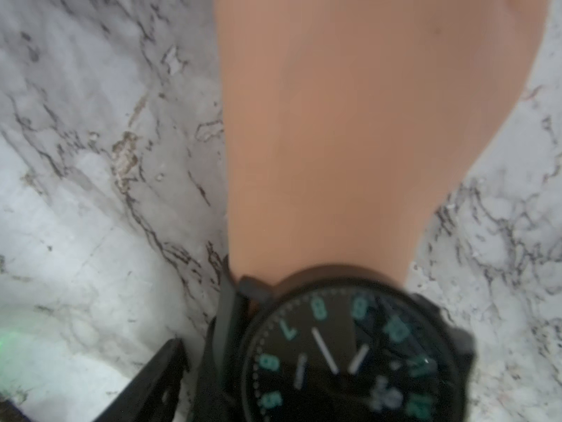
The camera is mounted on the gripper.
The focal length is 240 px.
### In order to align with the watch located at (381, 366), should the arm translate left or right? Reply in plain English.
With respect to the fingers, the watch located at (381, 366) is located on the right.

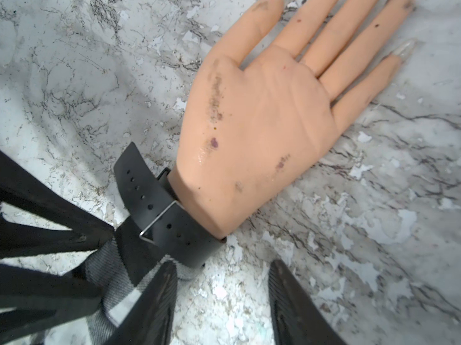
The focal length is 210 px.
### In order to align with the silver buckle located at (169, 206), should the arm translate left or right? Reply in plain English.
With respect to the fingers, the silver buckle located at (169, 206) is located on the left.

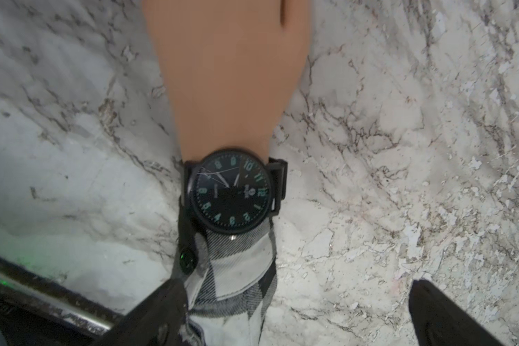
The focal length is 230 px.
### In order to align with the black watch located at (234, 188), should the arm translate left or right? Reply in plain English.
With respect to the fingers, the black watch located at (234, 188) is located on the left.

